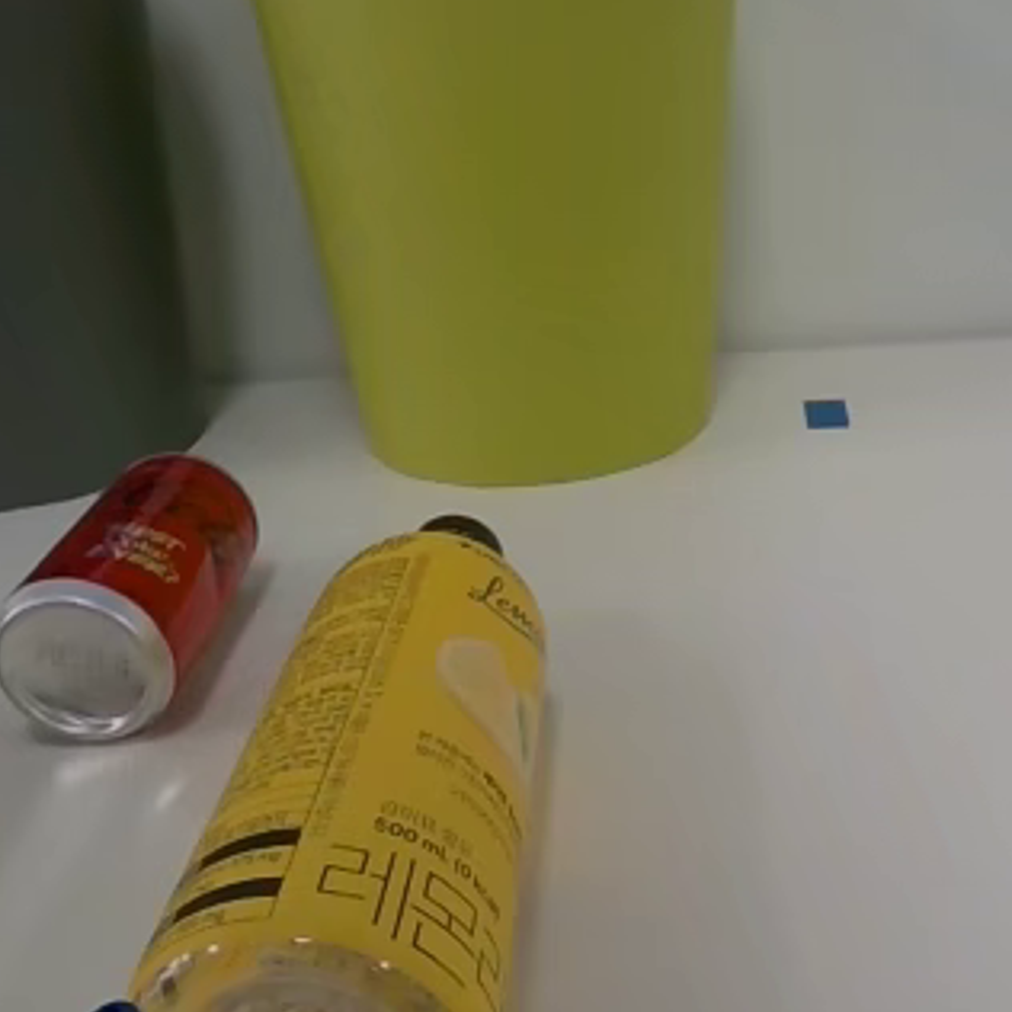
Question: Locate the yellow-labelled plastic bottle with one point.
Answer: (376, 837)

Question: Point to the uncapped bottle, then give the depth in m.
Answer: not in this picture

Question: Where in the image can you see a red can?
Answer: (126, 594)

Question: Find the light green bin and give the pixel.
Answer: (501, 145)

